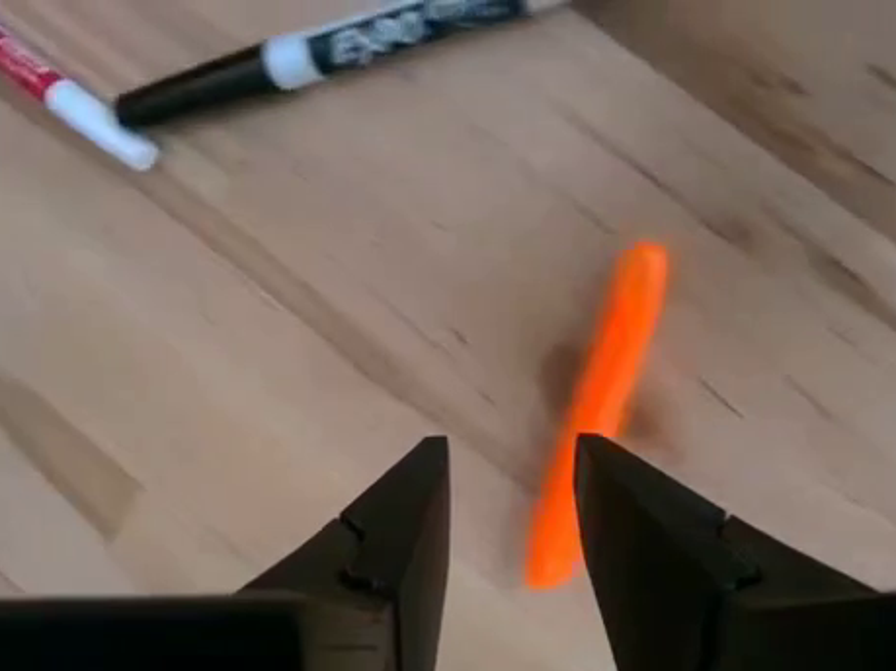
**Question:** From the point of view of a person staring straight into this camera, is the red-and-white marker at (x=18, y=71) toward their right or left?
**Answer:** right

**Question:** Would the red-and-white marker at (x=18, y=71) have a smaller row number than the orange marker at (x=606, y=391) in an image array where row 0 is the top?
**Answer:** yes

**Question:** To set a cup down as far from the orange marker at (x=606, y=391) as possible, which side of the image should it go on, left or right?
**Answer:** left

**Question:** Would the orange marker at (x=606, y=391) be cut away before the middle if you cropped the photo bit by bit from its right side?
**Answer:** yes

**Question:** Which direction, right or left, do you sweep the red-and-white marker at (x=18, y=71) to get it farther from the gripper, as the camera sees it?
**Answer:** left

